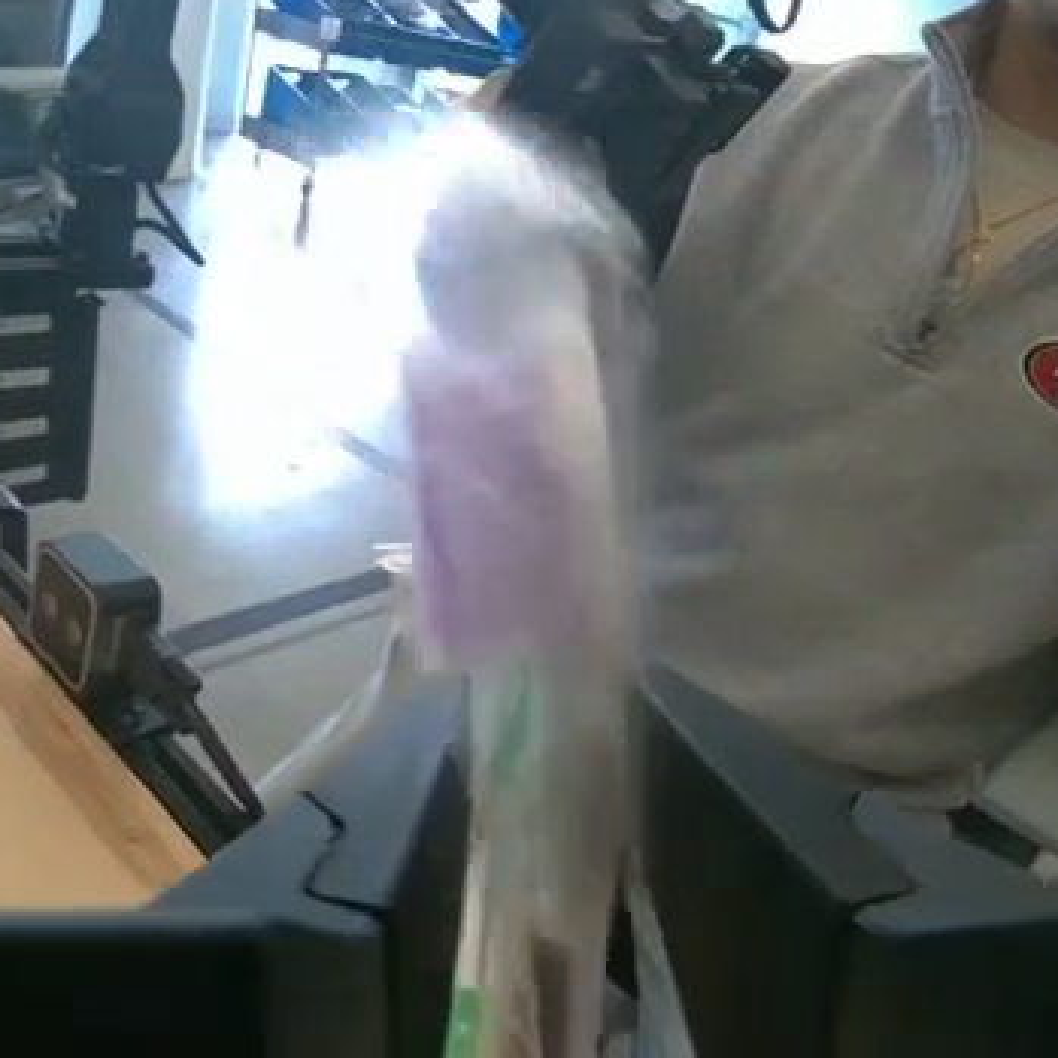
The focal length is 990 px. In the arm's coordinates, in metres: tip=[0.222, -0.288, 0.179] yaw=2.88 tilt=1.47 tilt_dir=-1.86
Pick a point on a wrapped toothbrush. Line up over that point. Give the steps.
Wrapped toothbrush: at (507, 486)
Where the gripper would land: (557, 692)
Gap right in the image ≈ -0.012 m
Gap up in the image ≈ -0.002 m
Image right, in the arm's axes = (cos(yaw), sin(yaw)) = (cos(2.88), sin(2.88)) = (-0.966, 0.259)
Image up, in the arm's axes = (-sin(yaw), cos(yaw)) = (-0.259, -0.966)
Move = gap right × image right + gap up × image up = -0.012 × (-0.966, 0.259) + (-0.002) × (-0.259, -0.966) = (0.012, -0.001) m
Goal = tip + move = (0.222, -0.288) + (0.012, -0.001) = (0.234, -0.289) m
Distance to move = √(0.012² + (-0.001)²) = 0.012 m
Already lined up (within 0.02 m)? 0.012 < 0.02, so yes
